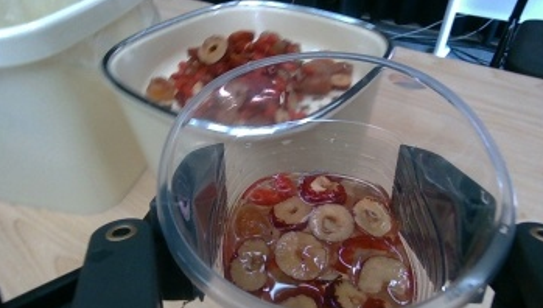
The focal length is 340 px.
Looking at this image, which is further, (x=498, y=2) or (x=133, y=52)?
(x=498, y=2)

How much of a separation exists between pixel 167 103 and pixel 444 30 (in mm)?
1805

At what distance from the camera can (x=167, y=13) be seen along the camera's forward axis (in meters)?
0.627

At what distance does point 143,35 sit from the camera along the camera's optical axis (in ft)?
0.684

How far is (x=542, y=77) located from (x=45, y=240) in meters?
0.997

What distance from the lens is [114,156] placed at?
0.257 metres

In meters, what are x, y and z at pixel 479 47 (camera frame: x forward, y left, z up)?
(1.818, -1.138, 0.582)

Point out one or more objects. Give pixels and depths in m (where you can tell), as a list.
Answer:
- bowl [311, 31]: 0.235 m
- cream square tub [31, 86]: 0.192 m
- clear plastic cup [336, 195]

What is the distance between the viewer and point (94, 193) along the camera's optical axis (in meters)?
0.257

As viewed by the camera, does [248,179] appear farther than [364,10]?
No

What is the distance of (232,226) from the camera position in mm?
114

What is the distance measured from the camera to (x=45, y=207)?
27.1cm

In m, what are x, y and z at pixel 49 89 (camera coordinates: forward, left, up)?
(0.197, 0.129, 0.037)

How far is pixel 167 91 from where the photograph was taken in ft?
0.636

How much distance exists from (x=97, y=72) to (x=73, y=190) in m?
0.093

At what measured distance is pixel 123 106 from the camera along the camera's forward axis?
18.0cm

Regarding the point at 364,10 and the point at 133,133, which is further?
the point at 364,10

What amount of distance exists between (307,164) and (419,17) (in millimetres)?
2179
